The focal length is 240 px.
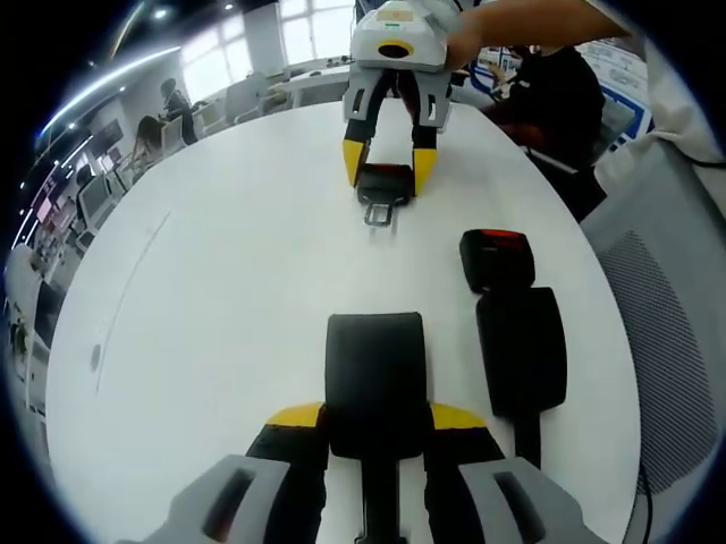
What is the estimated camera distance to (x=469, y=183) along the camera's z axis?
240 millimetres

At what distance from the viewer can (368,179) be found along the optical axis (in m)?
0.204

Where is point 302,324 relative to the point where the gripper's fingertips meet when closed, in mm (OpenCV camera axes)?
(-52, -35, 41)

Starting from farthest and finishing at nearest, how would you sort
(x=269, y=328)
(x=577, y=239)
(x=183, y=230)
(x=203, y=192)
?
(x=203, y=192), (x=183, y=230), (x=577, y=239), (x=269, y=328)

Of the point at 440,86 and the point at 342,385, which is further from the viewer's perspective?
the point at 440,86

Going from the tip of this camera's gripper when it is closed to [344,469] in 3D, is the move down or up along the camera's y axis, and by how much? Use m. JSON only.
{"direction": "down", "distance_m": 0.042}

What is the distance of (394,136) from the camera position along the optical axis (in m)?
0.319

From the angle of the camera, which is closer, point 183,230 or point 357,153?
point 357,153

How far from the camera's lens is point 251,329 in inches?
6.14

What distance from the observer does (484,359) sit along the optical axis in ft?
0.409

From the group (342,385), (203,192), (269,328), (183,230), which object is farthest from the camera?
(203,192)

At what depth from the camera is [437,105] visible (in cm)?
17.2

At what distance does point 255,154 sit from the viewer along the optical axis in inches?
12.91

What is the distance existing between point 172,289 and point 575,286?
38.6 cm

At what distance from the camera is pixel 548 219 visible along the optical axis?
0.208 m

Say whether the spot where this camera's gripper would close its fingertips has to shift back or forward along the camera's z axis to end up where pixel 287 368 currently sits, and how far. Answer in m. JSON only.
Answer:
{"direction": "forward", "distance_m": 0.025}

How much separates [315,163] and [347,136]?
9.3cm

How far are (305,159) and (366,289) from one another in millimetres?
235

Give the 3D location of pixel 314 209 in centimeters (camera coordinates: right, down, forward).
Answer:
(-5.8, -7.9, 22.3)

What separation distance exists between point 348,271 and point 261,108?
2.413 m

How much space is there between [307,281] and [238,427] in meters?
0.117

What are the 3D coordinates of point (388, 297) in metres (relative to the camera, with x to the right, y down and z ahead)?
(0.010, 0.006, 0.164)

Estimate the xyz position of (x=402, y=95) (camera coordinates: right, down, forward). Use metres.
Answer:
(0.031, -0.213, 0.201)

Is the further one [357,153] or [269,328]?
[357,153]

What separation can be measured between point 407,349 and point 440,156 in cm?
27.3

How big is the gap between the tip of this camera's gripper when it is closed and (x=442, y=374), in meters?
0.043

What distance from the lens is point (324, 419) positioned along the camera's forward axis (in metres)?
0.092
